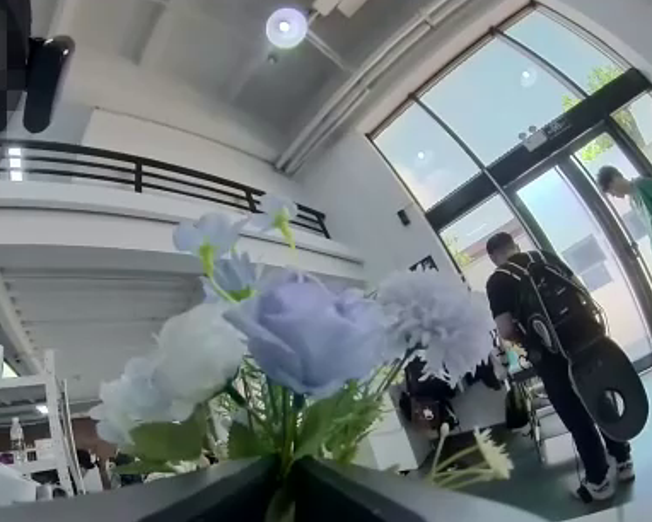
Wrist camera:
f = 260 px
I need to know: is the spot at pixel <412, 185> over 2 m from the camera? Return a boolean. True
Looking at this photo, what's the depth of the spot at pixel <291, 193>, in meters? Somewhere near 4.385 m.
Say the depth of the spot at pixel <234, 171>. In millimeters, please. The depth is 3708 mm.
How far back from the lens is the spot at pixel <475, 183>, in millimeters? Roughly 3119 mm.
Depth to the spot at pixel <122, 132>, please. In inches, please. Estimated at 103.4 in.
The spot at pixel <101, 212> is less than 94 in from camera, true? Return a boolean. True
